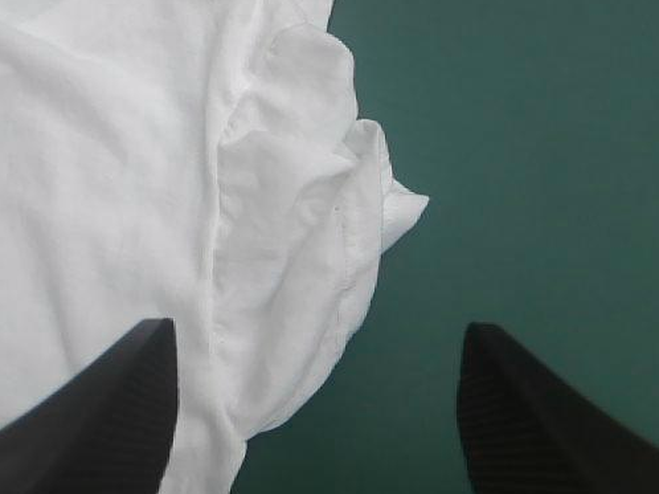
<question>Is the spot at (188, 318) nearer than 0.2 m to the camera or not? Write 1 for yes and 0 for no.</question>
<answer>0</answer>
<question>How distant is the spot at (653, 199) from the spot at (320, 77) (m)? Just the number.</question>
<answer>0.178</answer>
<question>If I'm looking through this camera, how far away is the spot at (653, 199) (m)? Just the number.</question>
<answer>0.335</answer>
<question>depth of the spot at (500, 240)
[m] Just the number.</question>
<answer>0.331</answer>
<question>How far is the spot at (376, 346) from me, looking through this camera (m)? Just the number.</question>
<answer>0.327</answer>
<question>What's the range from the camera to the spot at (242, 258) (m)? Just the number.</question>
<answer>0.318</answer>
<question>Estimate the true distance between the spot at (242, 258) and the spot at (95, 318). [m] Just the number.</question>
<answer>0.074</answer>
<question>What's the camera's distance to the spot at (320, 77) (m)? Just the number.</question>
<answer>0.323</answer>
